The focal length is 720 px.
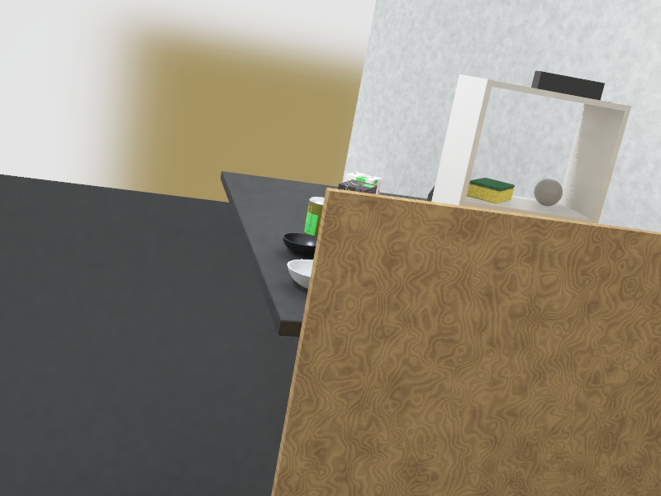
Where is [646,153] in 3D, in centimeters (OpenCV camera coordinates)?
(189.6, -56.8, 429.6)

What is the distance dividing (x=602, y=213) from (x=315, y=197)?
3.298 meters

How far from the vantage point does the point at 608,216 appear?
451.2 cm

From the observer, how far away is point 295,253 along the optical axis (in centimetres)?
166.1

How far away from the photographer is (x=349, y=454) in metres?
1.113

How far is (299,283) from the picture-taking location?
1427 mm

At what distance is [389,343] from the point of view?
1.070 meters

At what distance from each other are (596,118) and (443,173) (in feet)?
1.066

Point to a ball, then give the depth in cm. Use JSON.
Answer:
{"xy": [548, 192], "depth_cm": 143.8}

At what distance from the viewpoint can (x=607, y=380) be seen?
46.52 inches

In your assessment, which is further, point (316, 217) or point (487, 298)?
point (316, 217)

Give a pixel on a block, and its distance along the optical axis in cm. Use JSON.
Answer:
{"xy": [568, 85], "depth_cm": 137.9}

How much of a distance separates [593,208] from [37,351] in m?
2.331

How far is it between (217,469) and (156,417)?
371mm

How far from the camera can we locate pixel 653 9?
4.259 m

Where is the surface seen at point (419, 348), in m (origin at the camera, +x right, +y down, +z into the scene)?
(0.134, 0.152, 1.084)

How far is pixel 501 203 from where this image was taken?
4.586ft

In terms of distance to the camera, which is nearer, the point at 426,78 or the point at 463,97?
the point at 463,97

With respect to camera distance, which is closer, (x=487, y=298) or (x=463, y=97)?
(x=487, y=298)
